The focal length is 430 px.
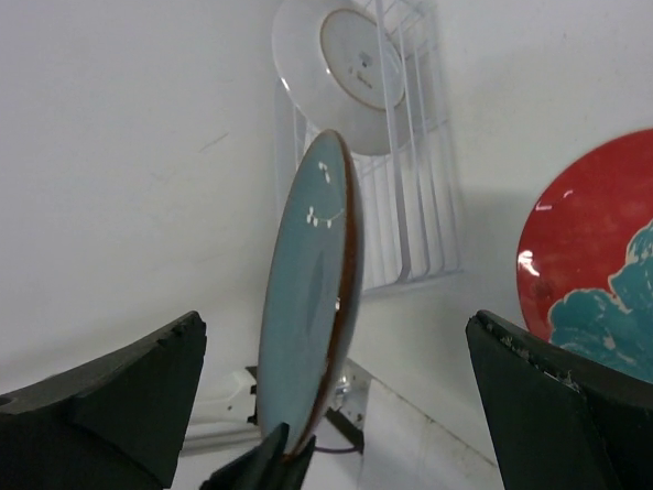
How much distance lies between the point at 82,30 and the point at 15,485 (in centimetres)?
94.1

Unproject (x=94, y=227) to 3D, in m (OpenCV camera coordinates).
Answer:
(-0.450, -0.034, 0.850)

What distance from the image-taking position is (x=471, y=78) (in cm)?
50.5

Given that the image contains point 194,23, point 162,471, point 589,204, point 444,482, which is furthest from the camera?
point 194,23

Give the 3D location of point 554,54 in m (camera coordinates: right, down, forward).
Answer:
(0.221, -0.185, 0.411)

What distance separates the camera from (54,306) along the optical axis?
2.760 feet

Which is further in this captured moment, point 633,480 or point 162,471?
point 162,471

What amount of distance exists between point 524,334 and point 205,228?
0.87 meters

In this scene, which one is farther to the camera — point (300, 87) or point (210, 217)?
point (210, 217)

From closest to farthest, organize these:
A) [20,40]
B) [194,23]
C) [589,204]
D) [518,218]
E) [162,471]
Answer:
[162,471]
[589,204]
[518,218]
[20,40]
[194,23]

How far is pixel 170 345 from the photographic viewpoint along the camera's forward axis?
0.12 m

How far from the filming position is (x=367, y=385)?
0.65 m

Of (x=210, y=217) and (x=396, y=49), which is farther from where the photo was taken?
(x=210, y=217)

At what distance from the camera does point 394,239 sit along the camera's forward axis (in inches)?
24.22

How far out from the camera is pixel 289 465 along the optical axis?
23.9 centimetres

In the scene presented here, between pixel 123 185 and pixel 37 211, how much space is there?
6.10 inches

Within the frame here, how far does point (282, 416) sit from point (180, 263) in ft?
2.35

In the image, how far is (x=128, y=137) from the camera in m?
0.85

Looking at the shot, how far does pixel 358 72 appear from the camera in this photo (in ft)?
1.57

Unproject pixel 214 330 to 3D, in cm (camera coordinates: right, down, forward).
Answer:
(-24.7, 18.9, 95.8)

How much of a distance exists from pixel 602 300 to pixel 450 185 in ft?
0.76

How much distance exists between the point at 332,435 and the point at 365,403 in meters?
0.13

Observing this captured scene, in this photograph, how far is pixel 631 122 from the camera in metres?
0.35
